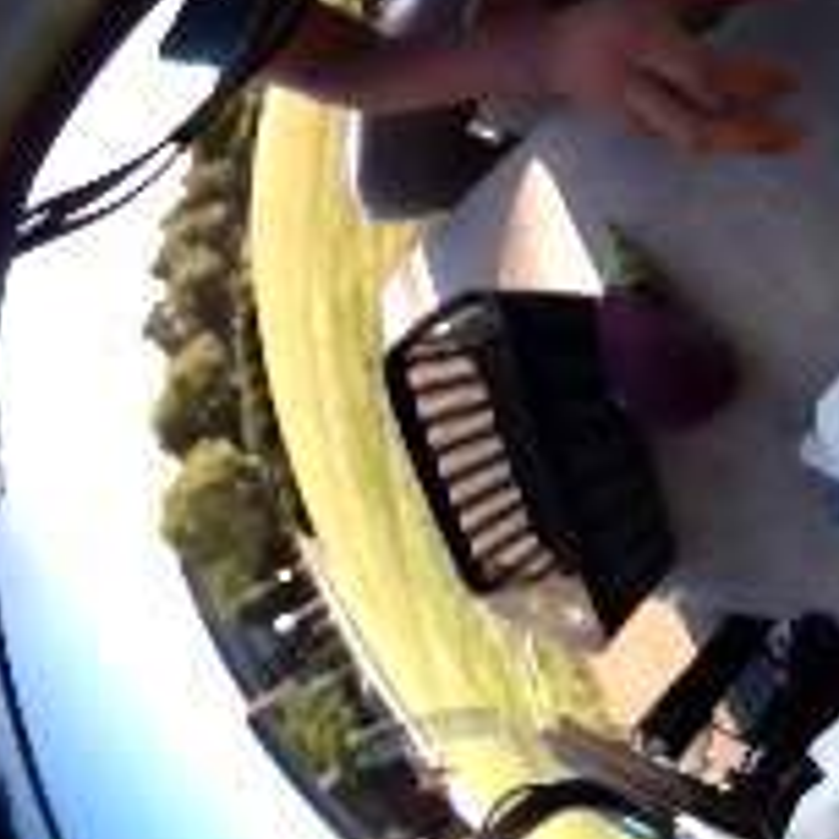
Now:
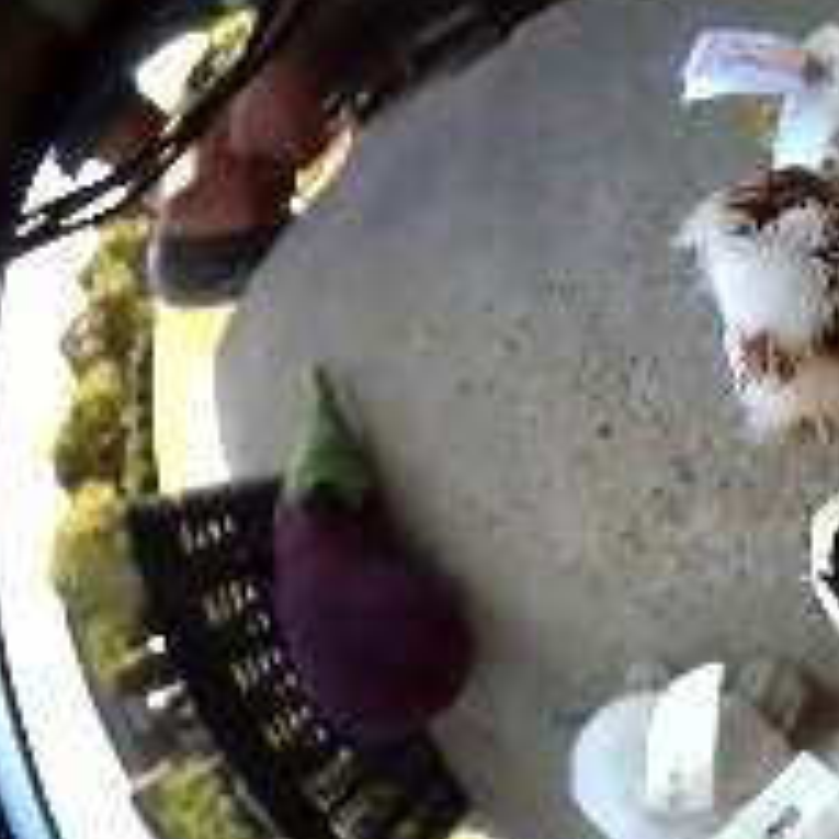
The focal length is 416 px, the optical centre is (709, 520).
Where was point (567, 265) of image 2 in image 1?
[807, 159]
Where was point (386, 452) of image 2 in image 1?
[671, 270]
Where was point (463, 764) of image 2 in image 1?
[687, 508]
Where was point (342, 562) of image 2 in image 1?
[668, 315]
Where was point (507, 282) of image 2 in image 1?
[768, 167]
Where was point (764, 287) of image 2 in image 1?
out of view
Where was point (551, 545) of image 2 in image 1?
[798, 306]
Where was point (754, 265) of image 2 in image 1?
out of view
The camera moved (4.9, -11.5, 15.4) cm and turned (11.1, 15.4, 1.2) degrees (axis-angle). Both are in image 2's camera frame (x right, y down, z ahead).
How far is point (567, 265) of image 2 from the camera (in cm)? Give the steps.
Match in image 1: (807, 159)
Lens distortion: too large to triangulate
Estimated depth ≈ 14.0 cm
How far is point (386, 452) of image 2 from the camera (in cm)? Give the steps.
Match in image 1: (671, 270)
Lens distortion: too large to triangulate
Estimated depth ≈ 19.2 cm
